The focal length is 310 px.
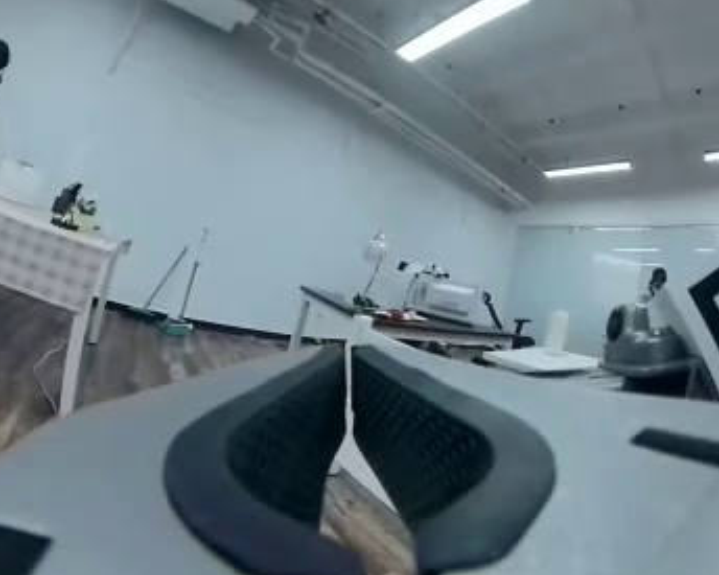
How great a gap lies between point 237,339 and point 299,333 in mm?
1278

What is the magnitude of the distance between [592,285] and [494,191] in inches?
93.48

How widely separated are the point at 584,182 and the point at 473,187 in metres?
2.004

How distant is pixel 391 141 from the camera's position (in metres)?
3.839

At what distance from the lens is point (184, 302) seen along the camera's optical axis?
8.466ft

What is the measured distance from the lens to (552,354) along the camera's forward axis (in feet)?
4.206

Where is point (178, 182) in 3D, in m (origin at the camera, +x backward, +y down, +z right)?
(-2.507, -0.880, -1.667)

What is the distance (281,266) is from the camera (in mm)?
3276

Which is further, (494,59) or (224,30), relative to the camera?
(494,59)

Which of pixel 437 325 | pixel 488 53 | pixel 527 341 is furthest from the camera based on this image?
pixel 527 341

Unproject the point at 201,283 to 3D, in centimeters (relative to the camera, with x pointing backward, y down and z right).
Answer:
(-283.9, 1.6, -148.7)

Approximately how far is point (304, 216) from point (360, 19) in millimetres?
2358

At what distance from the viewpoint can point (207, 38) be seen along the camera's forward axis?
2.251m

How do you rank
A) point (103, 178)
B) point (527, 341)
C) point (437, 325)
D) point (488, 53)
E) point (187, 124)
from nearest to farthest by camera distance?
point (437, 325)
point (103, 178)
point (187, 124)
point (488, 53)
point (527, 341)

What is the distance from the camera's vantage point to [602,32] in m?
2.032

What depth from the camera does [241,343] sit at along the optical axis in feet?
9.581

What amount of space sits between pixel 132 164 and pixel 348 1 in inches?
108.13

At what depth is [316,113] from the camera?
3146 millimetres

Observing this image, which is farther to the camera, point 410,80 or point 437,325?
point 410,80

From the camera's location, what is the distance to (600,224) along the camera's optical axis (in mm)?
4412

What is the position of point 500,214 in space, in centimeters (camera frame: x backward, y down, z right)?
(-568.6, -129.5, 273.2)

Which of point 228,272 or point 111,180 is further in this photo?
point 228,272

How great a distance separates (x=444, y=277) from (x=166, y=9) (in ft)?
11.507
